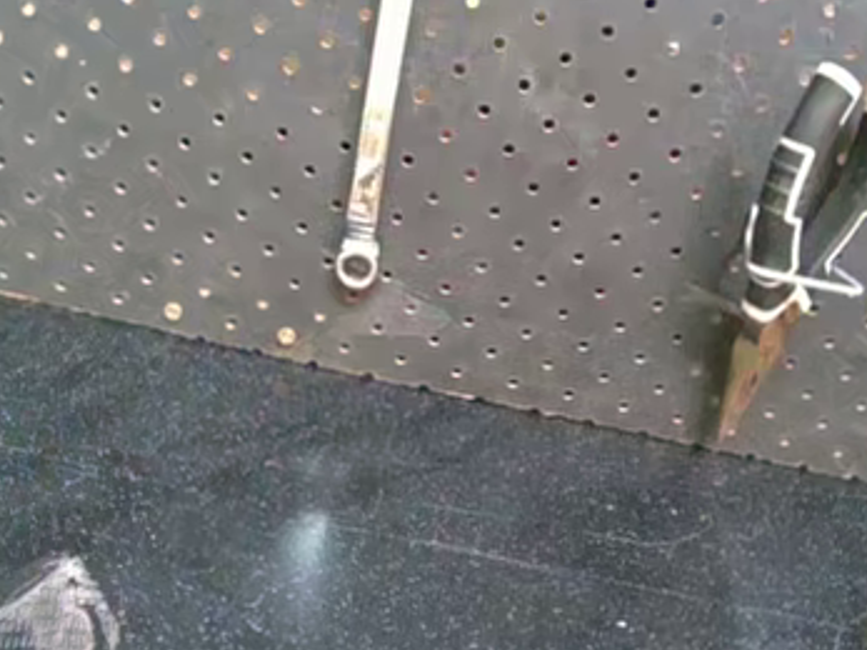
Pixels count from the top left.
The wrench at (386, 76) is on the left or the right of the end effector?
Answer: left
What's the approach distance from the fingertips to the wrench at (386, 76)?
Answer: 24.0 centimetres
